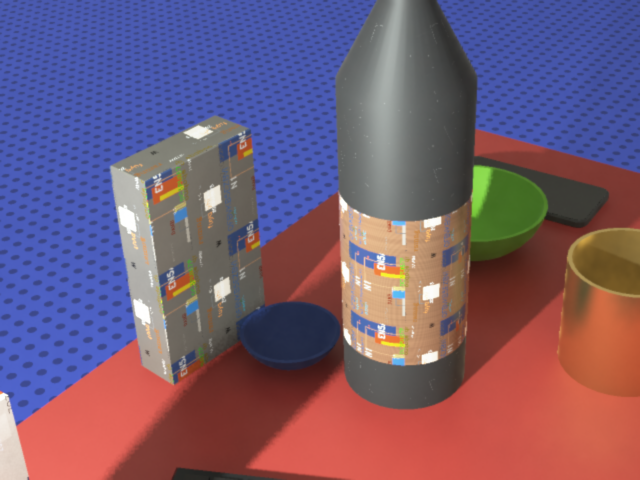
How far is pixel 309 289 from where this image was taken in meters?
0.88

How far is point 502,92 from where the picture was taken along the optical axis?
10.491 feet

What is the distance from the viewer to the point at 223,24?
3.76 m

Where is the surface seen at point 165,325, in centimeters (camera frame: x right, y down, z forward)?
(-10.9, 6.0, 75.0)

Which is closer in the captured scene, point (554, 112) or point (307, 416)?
point (307, 416)

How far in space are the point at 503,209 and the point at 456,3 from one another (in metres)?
3.03

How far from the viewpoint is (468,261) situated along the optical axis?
2.357 feet

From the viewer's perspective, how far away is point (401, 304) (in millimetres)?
701

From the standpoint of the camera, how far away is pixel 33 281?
8.002ft

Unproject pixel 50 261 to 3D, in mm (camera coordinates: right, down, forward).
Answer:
(-633, 50, 2507)

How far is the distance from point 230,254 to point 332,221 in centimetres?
20.5

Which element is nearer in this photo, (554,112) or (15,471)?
(15,471)

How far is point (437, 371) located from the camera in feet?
2.42

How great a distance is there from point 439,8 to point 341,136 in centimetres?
9.8

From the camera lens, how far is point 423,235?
67.3 centimetres

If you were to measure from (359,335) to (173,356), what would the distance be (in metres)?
0.14

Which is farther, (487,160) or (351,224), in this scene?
(487,160)
